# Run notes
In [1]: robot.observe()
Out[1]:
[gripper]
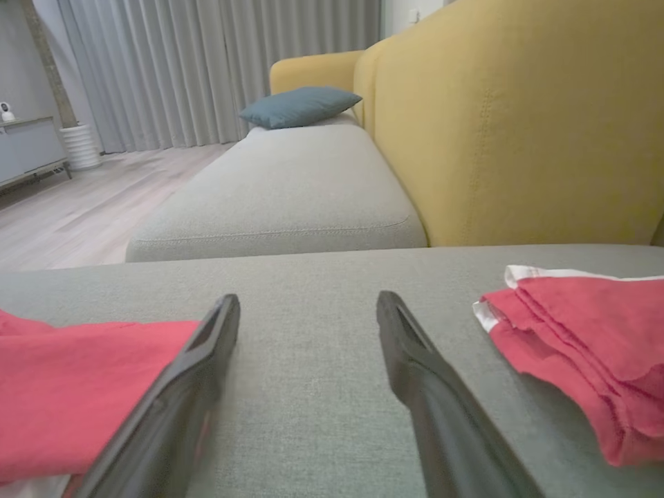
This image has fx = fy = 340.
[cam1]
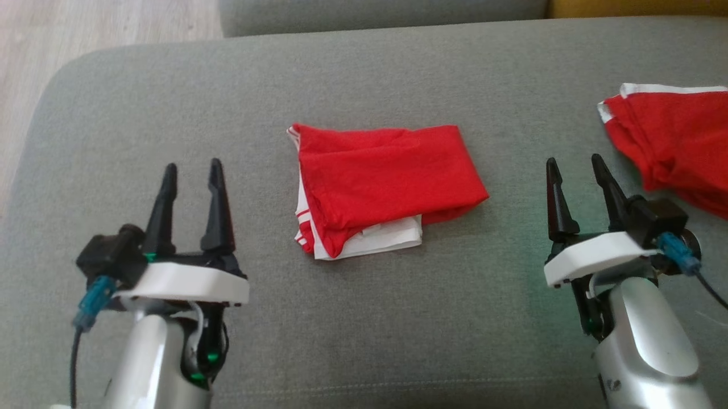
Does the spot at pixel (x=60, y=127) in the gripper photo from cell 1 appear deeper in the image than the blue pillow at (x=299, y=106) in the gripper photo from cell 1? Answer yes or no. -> Yes
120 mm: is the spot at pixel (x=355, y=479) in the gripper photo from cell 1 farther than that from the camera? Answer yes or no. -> Yes
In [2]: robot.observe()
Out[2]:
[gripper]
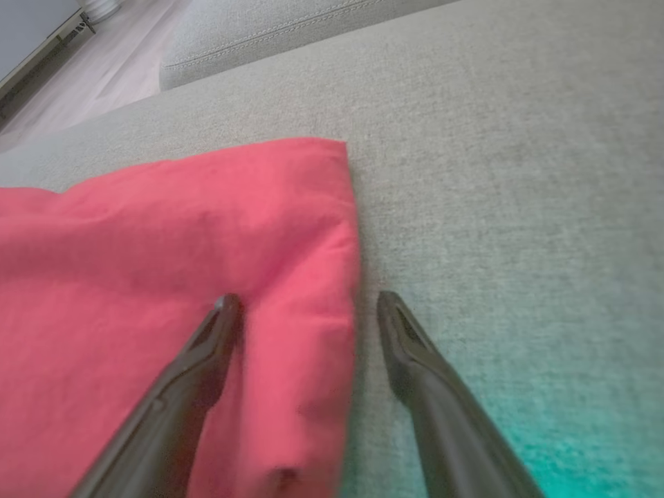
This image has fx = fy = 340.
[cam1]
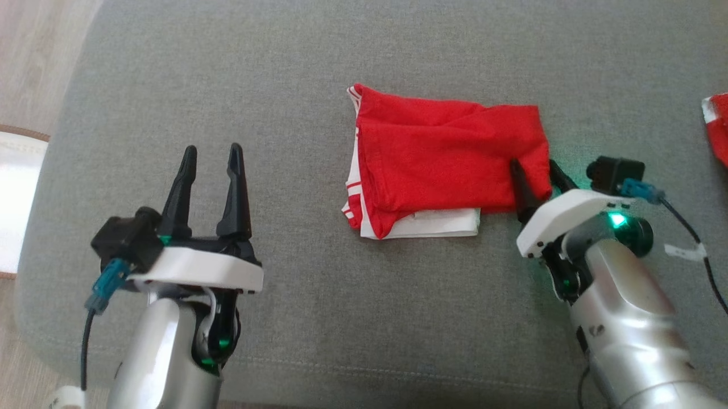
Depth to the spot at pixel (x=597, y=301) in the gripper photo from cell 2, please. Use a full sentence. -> Measured from the camera, the spot at pixel (x=597, y=301) in the gripper photo from cell 2 is 87 mm away.
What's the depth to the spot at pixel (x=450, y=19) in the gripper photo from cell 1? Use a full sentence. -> The spot at pixel (x=450, y=19) in the gripper photo from cell 1 has a depth from the camera of 573 mm.
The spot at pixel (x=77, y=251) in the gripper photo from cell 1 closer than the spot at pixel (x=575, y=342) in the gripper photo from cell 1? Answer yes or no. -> No
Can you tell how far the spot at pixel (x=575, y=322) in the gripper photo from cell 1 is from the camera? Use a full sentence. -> The depth at the spot at pixel (x=575, y=322) in the gripper photo from cell 1 is 196 mm.
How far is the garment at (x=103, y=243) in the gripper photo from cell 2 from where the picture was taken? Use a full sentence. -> Measured from the camera, the garment at (x=103, y=243) in the gripper photo from cell 2 is 99 mm away.
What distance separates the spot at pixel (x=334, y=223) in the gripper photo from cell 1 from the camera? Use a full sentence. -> Looking through the camera, the spot at pixel (x=334, y=223) in the gripper photo from cell 1 is about 586 mm away.
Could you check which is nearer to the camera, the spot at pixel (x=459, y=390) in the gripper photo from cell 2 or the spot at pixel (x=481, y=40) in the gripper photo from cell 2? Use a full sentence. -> Weighing the spot at pixel (x=459, y=390) in the gripper photo from cell 2 against the spot at pixel (x=481, y=40) in the gripper photo from cell 2 for camera distance, the nearer is the spot at pixel (x=459, y=390) in the gripper photo from cell 2.
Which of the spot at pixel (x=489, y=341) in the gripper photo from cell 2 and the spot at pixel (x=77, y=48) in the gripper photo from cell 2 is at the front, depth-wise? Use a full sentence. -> Of the two, the spot at pixel (x=489, y=341) in the gripper photo from cell 2 and the spot at pixel (x=77, y=48) in the gripper photo from cell 2, the one nearest the camera is the spot at pixel (x=489, y=341) in the gripper photo from cell 2.
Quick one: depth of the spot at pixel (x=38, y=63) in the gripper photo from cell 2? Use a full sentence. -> The camera is separated from the spot at pixel (x=38, y=63) in the gripper photo from cell 2 by 2278 mm.
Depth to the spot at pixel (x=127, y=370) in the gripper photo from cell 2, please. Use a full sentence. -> The spot at pixel (x=127, y=370) in the gripper photo from cell 2 appears at a camera distance of 87 mm.
